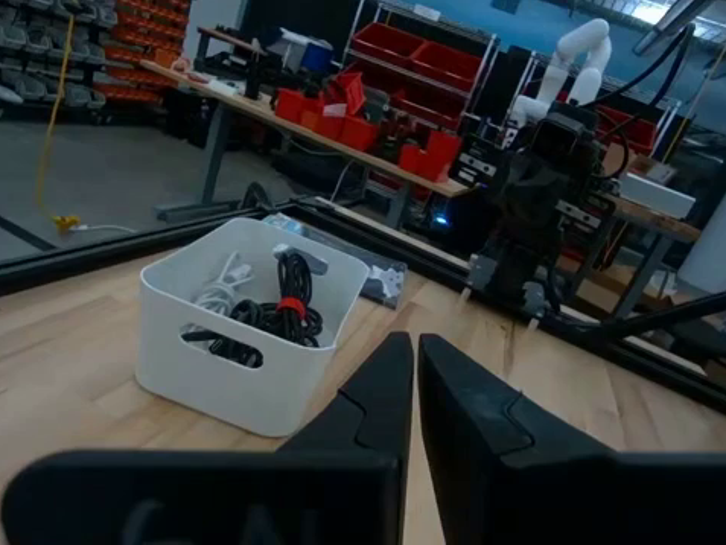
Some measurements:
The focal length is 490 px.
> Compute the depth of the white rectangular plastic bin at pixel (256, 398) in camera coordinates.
around 12.8 inches
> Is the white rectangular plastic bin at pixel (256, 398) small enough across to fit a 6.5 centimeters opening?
no
